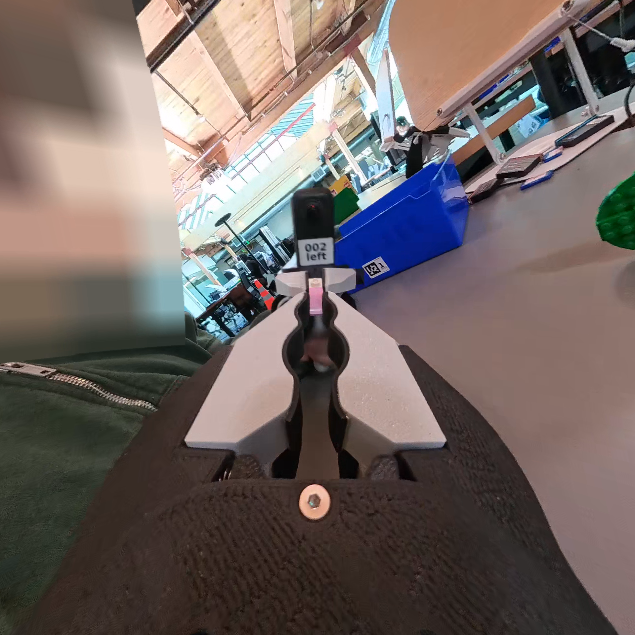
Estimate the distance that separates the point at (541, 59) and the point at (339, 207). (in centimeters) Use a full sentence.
The actual distance between the point at (541, 59) and the point at (339, 207) is close to 70.7 centimeters.
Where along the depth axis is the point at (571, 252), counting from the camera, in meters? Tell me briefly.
The depth of the point at (571, 252) is 0.233 meters.
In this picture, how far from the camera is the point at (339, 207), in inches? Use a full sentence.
The distance from the camera to the point at (339, 207) is 45.5 inches.
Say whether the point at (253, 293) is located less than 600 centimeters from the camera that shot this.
yes
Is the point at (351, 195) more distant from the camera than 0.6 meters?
yes
